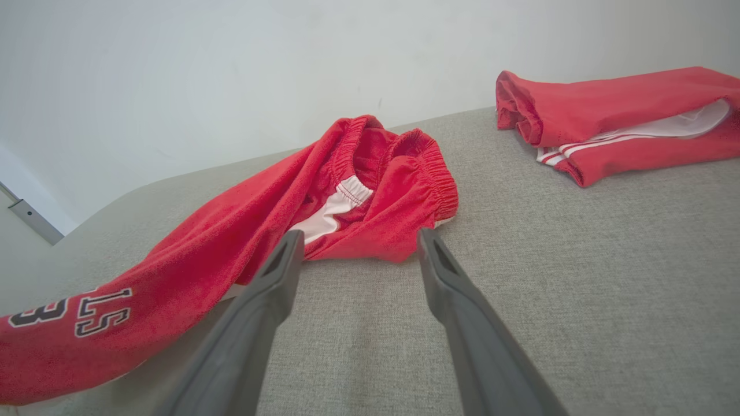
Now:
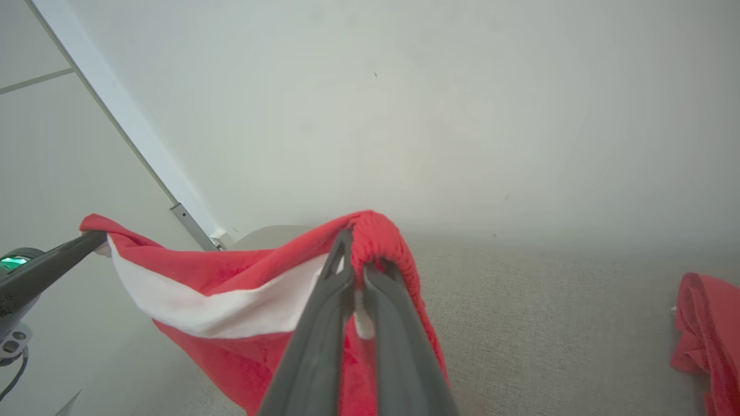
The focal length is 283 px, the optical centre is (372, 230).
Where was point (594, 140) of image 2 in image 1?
[428, 35]
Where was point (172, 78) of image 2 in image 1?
out of view
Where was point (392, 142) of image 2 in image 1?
[264, 61]
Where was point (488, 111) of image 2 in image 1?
[344, 17]
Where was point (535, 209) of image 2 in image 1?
[398, 110]
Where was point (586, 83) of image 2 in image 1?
out of view
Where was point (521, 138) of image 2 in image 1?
[375, 41]
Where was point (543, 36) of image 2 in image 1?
out of view
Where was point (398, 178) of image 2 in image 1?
[276, 102]
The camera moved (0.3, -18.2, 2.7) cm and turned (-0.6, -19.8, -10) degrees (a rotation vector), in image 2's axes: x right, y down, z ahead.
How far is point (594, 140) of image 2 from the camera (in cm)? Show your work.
In image 1: (428, 35)
Lens distortion: small
Without the rotation = (428, 35) rotated by (0.6, 19.8, 10) degrees = (585, 21)
Disparity in y = 21 − 140 = -119 px
Pixels from centre = 21 − 230 = -209 px
Depth = (focal length × move down − pixels from centre × move ahead) / disparity = (283 × (-18.2) − (-209) × 2.7) / (-119) = (-5150.6 − (-564.3)) / (-119) = -4586.3 / (-119) = 38.5 cm
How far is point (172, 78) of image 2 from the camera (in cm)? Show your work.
In image 1: out of view, so can't triangulate
Estimated depth ≈ 69.4 cm
